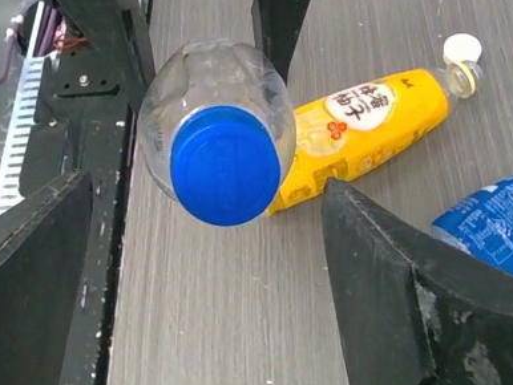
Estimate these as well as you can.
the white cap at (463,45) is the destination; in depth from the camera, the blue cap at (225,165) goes farther
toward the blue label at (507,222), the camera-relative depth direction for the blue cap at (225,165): farther
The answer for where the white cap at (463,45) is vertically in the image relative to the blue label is up.
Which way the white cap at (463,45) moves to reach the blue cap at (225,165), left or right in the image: left.
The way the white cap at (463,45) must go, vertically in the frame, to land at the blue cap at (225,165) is down.
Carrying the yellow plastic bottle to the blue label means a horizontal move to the right in the frame.
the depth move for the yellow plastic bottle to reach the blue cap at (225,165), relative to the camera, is closer
